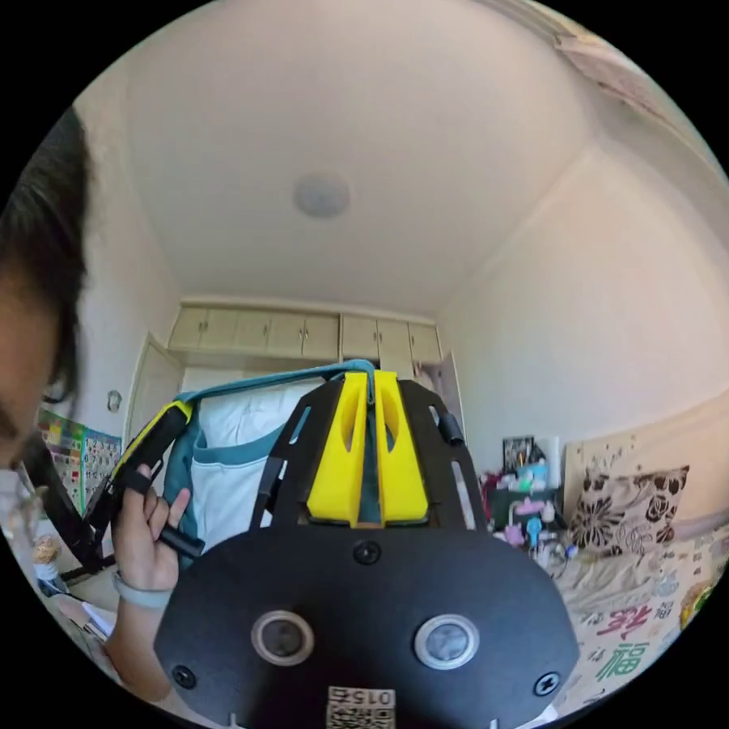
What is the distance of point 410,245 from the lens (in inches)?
56.68

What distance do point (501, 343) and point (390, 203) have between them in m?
1.159

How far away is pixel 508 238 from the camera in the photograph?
4.165 ft

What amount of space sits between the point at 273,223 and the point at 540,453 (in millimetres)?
2111

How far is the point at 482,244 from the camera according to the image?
1363 millimetres

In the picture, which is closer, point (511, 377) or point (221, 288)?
point (511, 377)

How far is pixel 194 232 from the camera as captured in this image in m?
1.174

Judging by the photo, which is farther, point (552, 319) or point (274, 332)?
point (274, 332)

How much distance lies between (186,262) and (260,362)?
1.057 meters

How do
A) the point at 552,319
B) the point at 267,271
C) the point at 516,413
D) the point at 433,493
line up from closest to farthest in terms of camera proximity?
the point at 433,493 → the point at 552,319 → the point at 516,413 → the point at 267,271

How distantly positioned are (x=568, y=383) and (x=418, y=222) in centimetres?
127.7

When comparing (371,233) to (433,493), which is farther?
(371,233)

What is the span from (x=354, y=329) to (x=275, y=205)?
4.025 feet

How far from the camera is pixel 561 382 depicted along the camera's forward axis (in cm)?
95.0

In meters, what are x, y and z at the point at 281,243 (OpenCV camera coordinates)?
(-0.573, -0.838, 1.394)

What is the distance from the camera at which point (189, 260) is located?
137.0cm

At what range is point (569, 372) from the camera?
909 millimetres

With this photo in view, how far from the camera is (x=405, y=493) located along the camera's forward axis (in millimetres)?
61

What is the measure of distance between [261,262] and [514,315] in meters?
1.828

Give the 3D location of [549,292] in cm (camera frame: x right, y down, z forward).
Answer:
(107.8, -43.6, 103.6)

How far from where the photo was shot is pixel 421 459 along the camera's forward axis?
70mm

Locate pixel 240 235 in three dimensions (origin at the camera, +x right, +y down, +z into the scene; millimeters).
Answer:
(-841, -882, 1289)

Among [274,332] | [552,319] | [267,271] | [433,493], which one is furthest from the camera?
[274,332]
